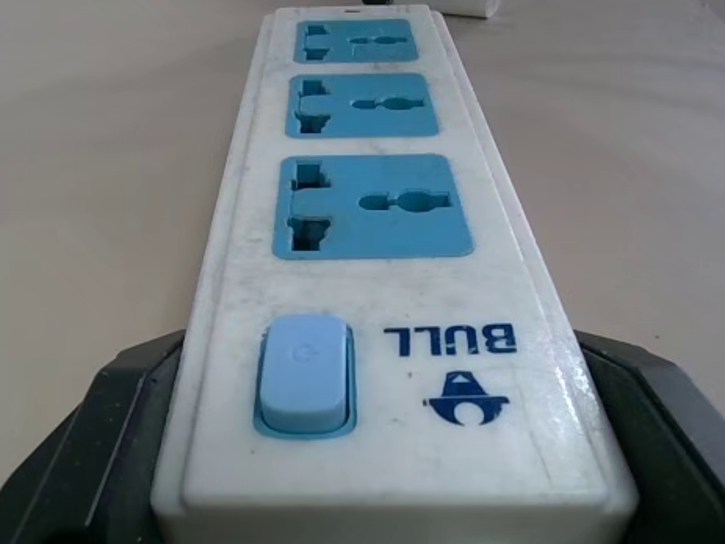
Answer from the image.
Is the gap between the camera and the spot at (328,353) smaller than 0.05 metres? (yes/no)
No.
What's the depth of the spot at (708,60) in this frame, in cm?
Approx. 23.8 centimetres.
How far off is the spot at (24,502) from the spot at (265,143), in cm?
Approx. 9.1 centimetres.
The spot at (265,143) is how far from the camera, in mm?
Approx. 132 millimetres.
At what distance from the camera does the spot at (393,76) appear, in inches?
Approx. 6.3 inches.
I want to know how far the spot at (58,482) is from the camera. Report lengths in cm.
Approx. 5.9 centimetres.
